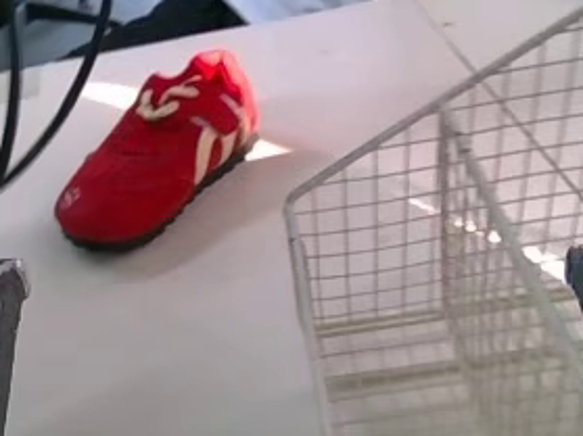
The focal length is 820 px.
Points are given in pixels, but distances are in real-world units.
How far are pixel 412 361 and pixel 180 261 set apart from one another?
0.156 m

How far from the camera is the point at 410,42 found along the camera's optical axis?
668 millimetres

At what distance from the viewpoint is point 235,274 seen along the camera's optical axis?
46.8 cm

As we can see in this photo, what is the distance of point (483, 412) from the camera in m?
0.376

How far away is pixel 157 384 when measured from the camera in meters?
0.405

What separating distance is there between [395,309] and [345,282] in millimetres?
35

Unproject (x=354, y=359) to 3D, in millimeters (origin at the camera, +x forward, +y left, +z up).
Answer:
(403, -30, -70)

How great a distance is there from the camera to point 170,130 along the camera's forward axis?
19.87 inches

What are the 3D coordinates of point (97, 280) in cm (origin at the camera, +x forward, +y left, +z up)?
(47.5, 11.5, -3.7)

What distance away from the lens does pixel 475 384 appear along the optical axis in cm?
38.8

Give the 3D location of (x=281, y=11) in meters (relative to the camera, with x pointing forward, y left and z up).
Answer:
(1.085, 0.016, 0.270)

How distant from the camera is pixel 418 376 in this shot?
0.395 meters

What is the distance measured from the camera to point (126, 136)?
516 millimetres

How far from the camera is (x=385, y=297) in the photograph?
440 millimetres
